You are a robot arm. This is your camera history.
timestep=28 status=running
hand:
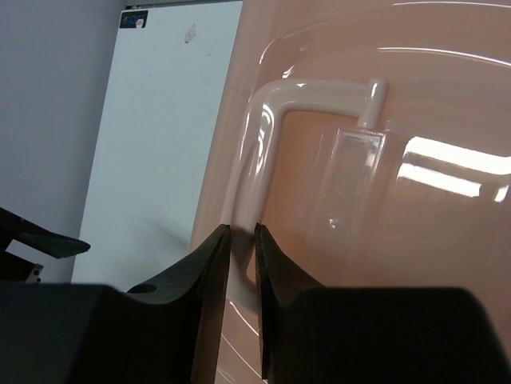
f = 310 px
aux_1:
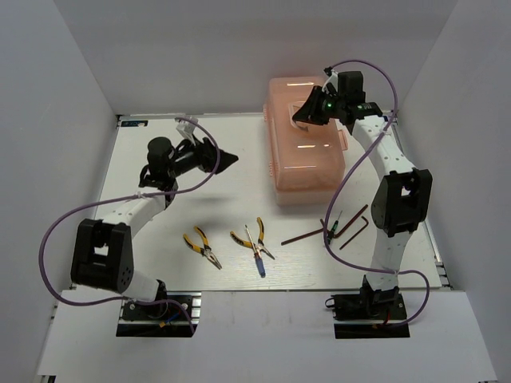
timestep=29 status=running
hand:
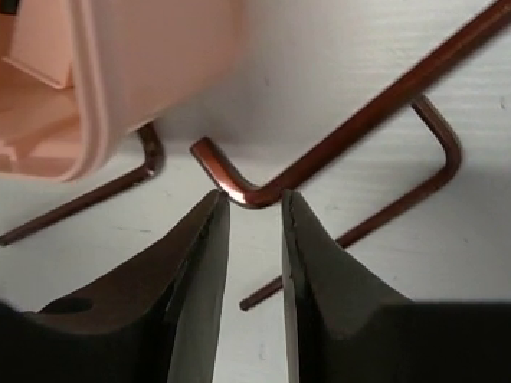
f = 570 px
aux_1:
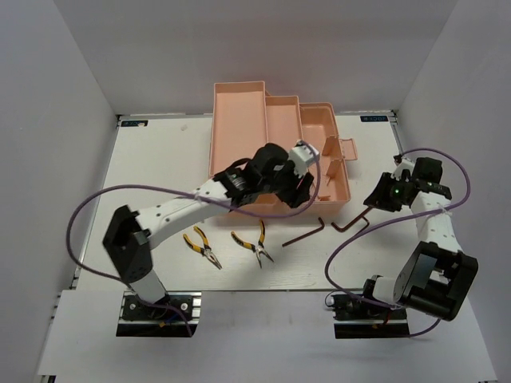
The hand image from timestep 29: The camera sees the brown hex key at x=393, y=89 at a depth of 22.1 centimetres.
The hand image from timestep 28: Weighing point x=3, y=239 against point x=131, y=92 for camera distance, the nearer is point x=3, y=239.
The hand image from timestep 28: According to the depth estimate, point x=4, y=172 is 65.4 centimetres from the camera.
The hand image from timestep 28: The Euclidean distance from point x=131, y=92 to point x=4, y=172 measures 32.1 centimetres.
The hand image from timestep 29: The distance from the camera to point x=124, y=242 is 33.2 centimetres.
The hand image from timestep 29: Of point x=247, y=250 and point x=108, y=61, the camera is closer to point x=108, y=61.
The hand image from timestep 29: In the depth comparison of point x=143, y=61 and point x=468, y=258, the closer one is point x=143, y=61.
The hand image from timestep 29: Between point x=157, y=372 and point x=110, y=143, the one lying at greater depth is point x=110, y=143.
